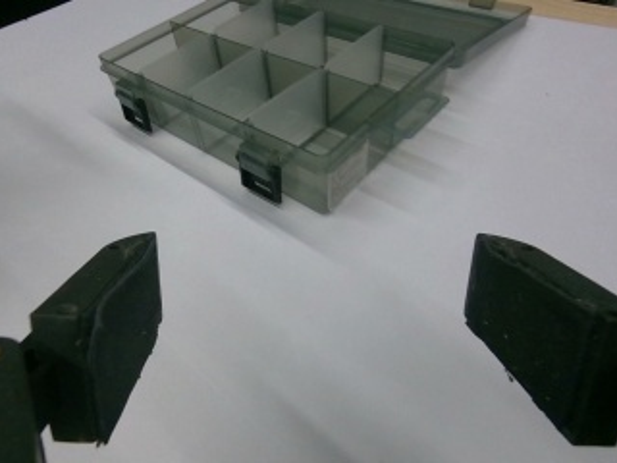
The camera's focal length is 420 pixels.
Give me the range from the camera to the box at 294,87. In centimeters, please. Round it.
It's roughly 23 cm from the lens.
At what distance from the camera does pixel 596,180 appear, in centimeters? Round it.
Estimated at 23 cm.
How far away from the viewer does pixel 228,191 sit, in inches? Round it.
Pixel 228,191 sits about 9 in away.
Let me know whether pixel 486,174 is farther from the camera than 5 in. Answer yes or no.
Yes.
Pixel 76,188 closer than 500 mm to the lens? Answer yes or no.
Yes.
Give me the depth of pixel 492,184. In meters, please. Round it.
0.23 m.
